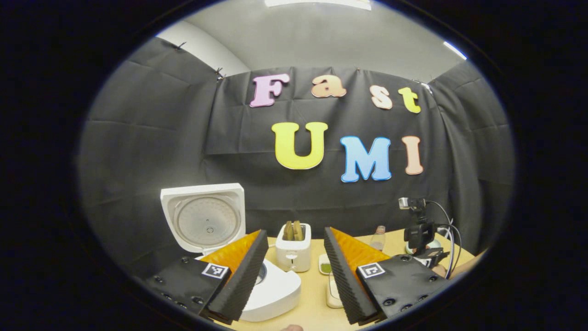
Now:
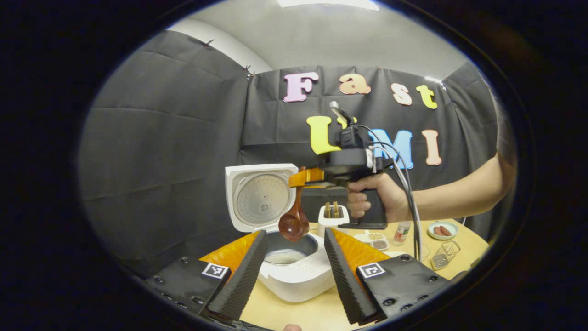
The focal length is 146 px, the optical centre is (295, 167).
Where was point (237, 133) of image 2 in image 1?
[200, 141]
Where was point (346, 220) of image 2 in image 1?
[307, 243]
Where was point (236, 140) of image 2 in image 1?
[198, 149]
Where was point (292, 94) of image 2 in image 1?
[259, 99]
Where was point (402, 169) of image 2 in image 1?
[378, 180]
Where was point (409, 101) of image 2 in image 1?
[389, 105]
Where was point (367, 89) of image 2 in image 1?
[342, 92]
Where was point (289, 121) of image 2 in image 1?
[253, 128]
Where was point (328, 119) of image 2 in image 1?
[295, 126]
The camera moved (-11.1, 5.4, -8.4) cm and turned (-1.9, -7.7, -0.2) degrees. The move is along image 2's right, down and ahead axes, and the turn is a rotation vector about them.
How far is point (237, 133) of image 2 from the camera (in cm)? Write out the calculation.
Match in image 1: (200, 141)
Lens distortion: too large to triangulate
Depth by eye ≈ 103.9 cm
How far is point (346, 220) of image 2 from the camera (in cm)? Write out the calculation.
Match in image 1: (307, 243)
Lens distortion: too large to triangulate
Depth by eye ≈ 56.2 cm
